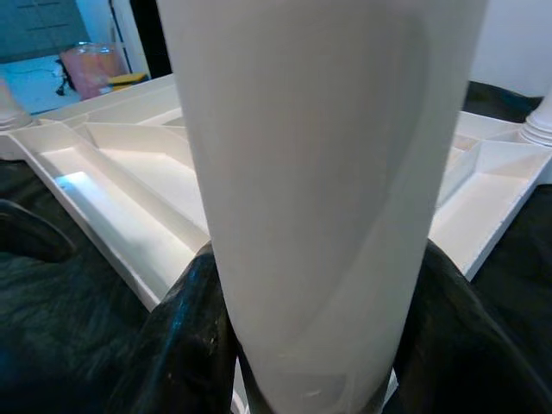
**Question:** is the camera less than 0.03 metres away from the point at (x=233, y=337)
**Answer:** Nope

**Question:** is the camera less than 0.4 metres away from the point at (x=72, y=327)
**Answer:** Yep

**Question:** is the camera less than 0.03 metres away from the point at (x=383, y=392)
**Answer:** Nope

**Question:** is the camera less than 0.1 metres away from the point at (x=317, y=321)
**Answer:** Yep

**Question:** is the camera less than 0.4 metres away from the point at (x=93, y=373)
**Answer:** Yep

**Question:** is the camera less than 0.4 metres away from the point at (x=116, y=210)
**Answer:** Yep

